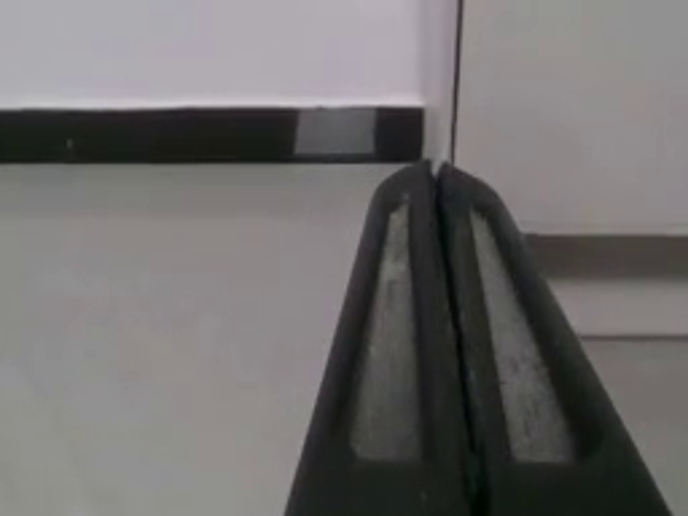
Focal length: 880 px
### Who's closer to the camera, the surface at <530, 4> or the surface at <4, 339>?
surface at <530, 4>

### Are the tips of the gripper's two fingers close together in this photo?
Yes, they are nearly touching.

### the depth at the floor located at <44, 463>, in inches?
29.7

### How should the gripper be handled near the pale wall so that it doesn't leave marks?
Move slowly and avoid scraping the surface.

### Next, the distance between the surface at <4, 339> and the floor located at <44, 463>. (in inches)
5.7

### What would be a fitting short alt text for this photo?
Gripper fingers in front of a pale wall with a dark strip

